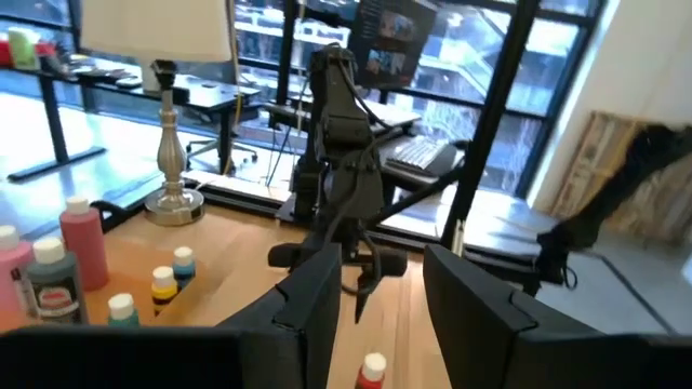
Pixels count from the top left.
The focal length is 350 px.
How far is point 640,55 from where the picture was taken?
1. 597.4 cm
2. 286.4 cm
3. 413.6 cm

2

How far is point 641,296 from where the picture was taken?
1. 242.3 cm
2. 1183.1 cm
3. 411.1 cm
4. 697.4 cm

1

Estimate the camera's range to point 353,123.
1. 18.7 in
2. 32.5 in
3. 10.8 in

1

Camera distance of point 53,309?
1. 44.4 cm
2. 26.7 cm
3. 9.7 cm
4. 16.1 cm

1

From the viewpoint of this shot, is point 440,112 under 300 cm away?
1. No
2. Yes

1

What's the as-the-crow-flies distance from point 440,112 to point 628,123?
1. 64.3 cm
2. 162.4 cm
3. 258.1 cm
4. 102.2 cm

2

